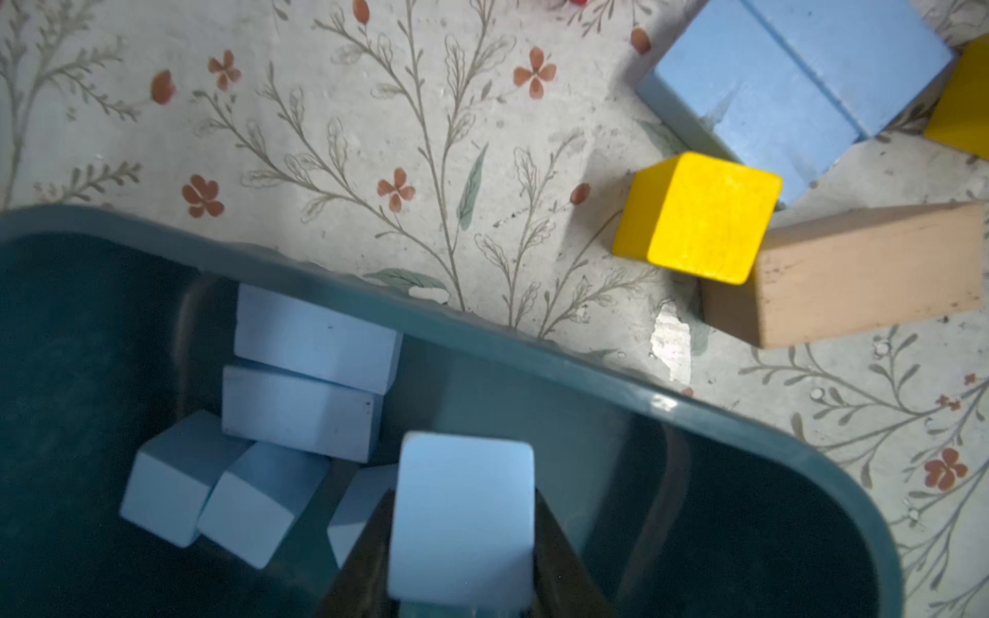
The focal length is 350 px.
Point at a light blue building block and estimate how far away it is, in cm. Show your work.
Position in the image: (183, 460)
Opposite edges: (139, 449), (210, 490)
Apparent size = sqrt((210 - 139)^2 + (490 - 449)^2) = 82 px
Actual size ≈ 2.8 cm
Distance from the camera = focal length * actual size / apparent size = 350 * 2.8 / 82 = 12.0 cm
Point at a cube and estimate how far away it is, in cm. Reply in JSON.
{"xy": [702, 202], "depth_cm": 9.6}
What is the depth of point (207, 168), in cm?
12.6
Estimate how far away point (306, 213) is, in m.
0.13
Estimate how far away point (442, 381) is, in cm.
13.8
